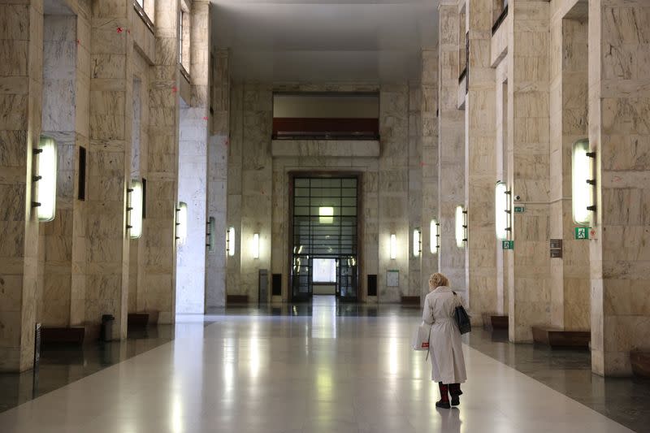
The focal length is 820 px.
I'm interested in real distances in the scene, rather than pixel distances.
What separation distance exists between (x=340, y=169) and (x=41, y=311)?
22.5 meters

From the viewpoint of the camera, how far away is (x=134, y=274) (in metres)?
20.8

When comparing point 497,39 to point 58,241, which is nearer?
point 58,241

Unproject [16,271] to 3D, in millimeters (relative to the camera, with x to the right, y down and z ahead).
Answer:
(-4249, 761, 11258)

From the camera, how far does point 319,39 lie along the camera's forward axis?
30.0 metres

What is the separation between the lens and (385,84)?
3659 centimetres

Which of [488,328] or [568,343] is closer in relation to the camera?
[568,343]

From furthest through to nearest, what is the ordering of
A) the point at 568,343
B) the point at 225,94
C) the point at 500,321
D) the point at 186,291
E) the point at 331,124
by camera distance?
the point at 331,124 → the point at 225,94 → the point at 186,291 → the point at 500,321 → the point at 568,343

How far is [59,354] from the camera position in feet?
44.1

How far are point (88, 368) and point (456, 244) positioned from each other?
49.8ft

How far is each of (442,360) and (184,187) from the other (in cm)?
1795

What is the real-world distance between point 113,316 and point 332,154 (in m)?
21.2

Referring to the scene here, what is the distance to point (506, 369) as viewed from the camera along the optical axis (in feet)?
39.9

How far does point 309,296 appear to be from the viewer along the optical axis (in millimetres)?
38469

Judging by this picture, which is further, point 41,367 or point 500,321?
point 500,321

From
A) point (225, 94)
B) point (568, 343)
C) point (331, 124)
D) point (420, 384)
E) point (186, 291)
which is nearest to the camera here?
point (420, 384)

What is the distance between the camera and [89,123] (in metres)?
16.2

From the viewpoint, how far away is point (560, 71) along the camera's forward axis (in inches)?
615

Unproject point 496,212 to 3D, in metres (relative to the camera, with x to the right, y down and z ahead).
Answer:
(3.82, -0.09, 18.14)

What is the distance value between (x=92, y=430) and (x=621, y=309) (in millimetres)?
7488

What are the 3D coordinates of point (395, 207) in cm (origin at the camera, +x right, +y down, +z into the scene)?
(314, -40, 3647)

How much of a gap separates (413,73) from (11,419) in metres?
29.0

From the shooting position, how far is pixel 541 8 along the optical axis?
1658 centimetres
